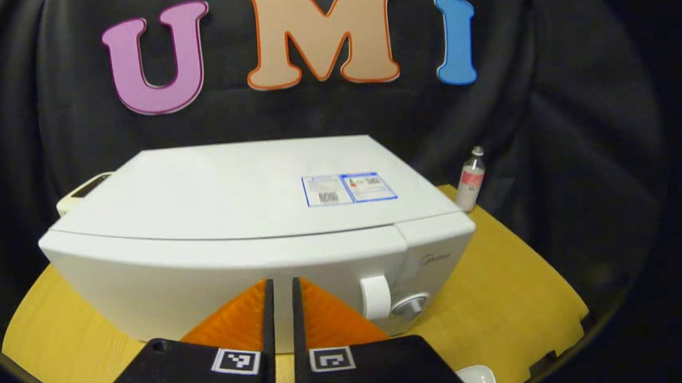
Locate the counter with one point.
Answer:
(514,292)

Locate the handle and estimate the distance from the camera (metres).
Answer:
[374,297], 0.176 metres

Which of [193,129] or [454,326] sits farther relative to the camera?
[193,129]

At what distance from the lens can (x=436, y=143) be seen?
2.124 ft

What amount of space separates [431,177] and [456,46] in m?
0.409

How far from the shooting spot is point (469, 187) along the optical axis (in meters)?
0.574

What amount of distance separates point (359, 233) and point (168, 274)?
0.142 metres

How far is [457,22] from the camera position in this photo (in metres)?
0.477

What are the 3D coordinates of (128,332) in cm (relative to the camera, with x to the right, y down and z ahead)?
(-24.6, 22.2, 19.6)

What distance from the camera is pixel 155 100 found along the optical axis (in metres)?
0.445

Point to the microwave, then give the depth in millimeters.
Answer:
(256, 228), 184 millimeters

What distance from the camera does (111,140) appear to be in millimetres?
454

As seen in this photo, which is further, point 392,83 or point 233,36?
point 392,83

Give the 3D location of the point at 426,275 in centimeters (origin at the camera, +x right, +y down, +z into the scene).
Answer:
(8.0, 8.6, 21.4)

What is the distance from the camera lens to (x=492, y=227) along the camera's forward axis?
0.563 meters

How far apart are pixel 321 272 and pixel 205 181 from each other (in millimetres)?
165

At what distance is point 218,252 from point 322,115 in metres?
0.474

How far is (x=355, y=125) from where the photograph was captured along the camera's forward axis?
585mm

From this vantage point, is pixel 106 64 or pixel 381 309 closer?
pixel 381 309

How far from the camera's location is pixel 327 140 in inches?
15.11
